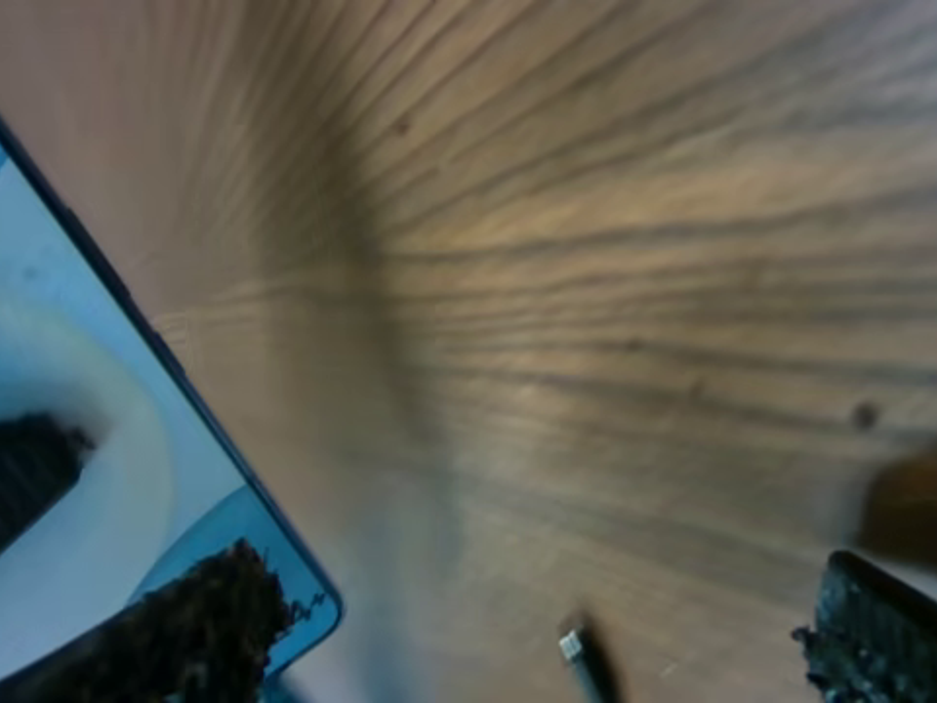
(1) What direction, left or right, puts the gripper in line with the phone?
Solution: left
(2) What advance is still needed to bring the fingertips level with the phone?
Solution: 0.039 m
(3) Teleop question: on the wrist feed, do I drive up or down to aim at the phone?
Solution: up
